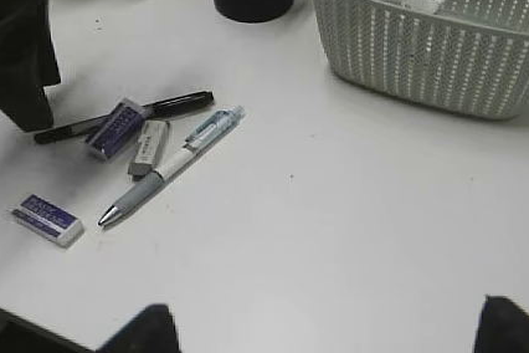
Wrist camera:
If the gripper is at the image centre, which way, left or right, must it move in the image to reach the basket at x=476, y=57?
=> right
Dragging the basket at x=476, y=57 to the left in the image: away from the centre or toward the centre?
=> toward the centre
